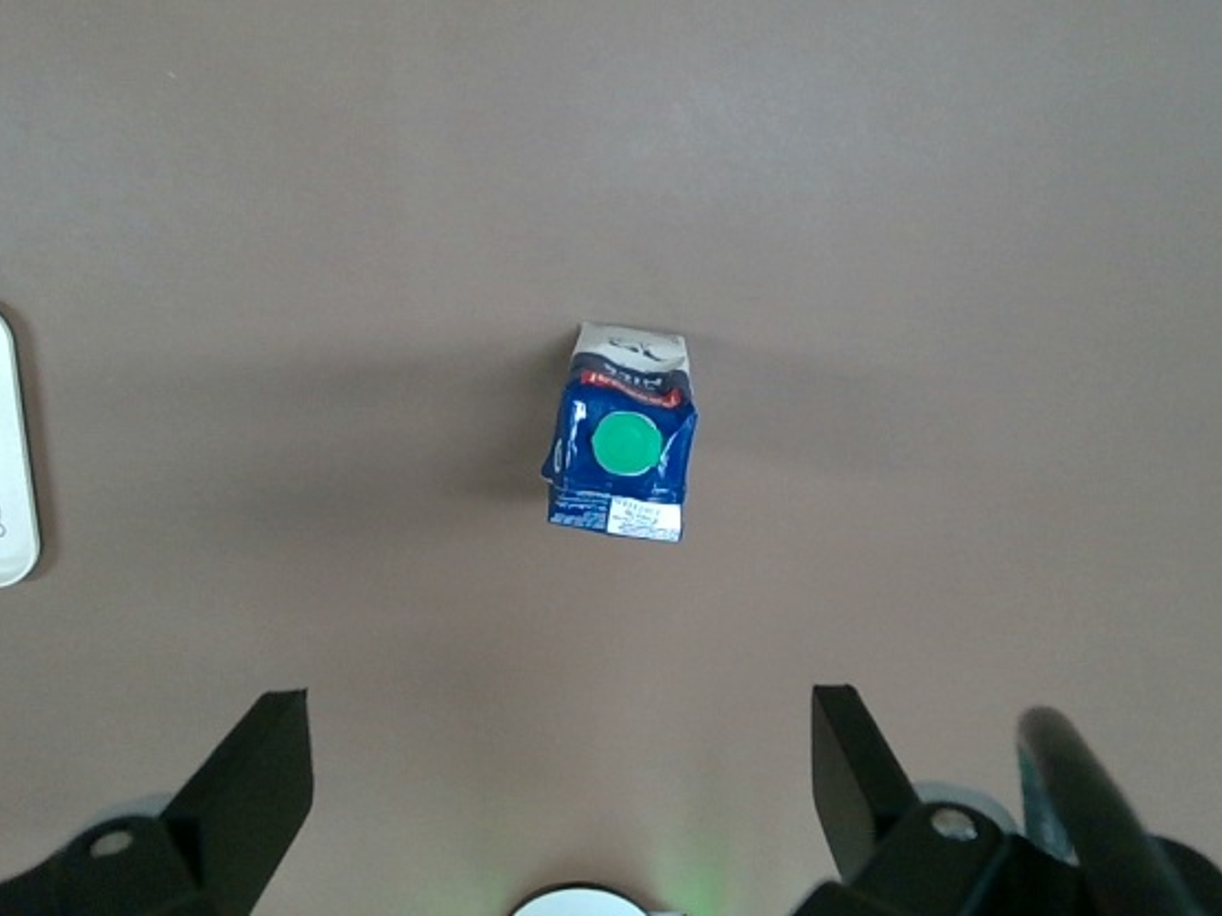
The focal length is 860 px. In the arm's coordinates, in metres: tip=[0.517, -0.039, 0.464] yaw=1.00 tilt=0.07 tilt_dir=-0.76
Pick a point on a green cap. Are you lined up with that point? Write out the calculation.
Green cap: at (628, 443)
Where the gripper would land: (597, 408)
Error right in the image: about 0.016 m
Error up in the image: about -0.015 m
Image right, in the arm's axes = (cos(yaw), sin(yaw)) = (cos(1.00), sin(1.00)) = (0.540, 0.841)
Image up, in the arm's axes = (-sin(yaw), cos(yaw)) = (-0.841, 0.540)
Move = error right * image right + error up * image up = 0.016 * (0.540, 0.841) + (-0.015) * (-0.841, 0.540) = (0.021, 0.005) m
New position = tip + move = (0.517, -0.039) + (0.021, 0.005) = (0.538, -0.034) m
Length of the move = sqrt(0.021^2 + 0.005^2) = 0.022 m
Lined up (within 0.02 m)? 0.022 >= 0.02, so no
